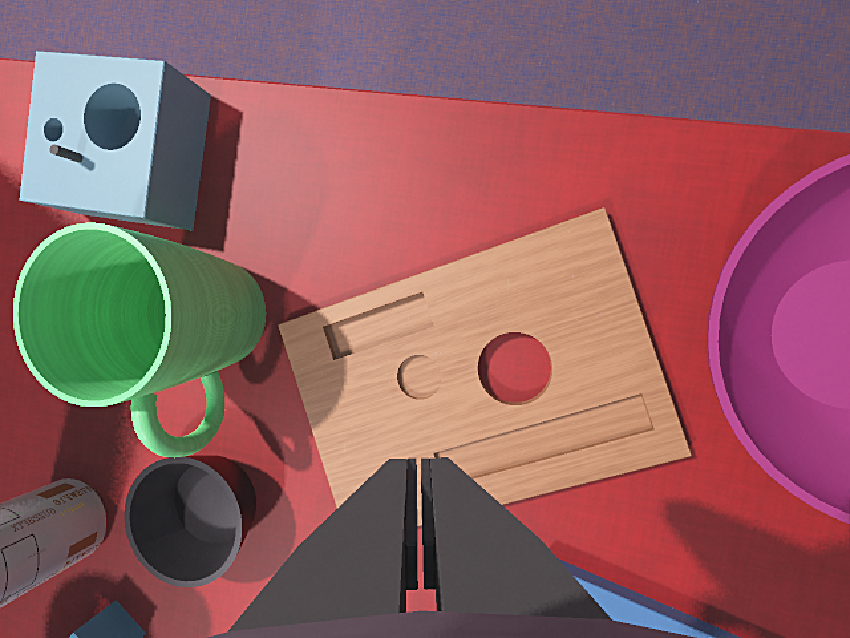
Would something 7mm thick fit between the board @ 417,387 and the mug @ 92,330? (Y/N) Y
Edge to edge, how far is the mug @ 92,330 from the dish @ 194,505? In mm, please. 17
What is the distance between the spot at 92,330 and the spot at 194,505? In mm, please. 126
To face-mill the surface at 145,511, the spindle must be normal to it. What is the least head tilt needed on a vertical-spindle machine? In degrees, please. 74
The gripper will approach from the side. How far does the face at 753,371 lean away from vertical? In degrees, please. 56
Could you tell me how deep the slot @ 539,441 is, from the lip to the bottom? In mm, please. 4
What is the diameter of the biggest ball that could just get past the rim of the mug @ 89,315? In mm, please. 74
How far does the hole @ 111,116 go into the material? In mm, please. 25
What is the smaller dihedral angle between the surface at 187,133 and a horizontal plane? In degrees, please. 90
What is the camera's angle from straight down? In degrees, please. 10
